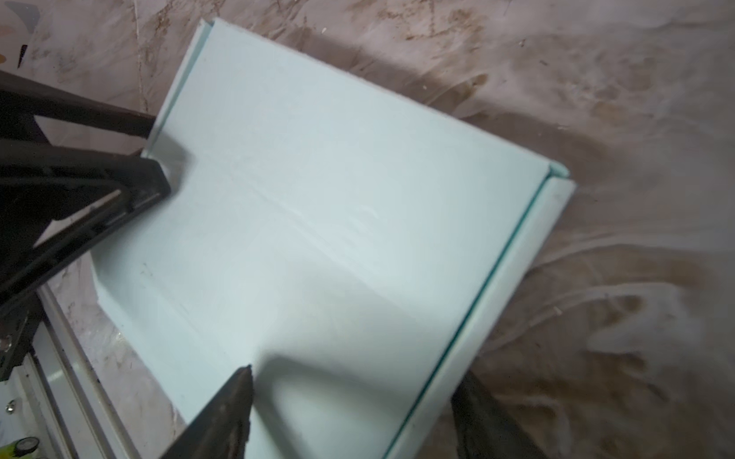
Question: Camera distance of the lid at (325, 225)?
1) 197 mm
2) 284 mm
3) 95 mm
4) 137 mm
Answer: 3)

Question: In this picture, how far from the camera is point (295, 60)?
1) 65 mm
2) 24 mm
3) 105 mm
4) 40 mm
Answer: 3)

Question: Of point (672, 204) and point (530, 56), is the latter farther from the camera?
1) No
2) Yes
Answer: 2)

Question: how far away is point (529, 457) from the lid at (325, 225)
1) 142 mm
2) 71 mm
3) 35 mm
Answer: 2)

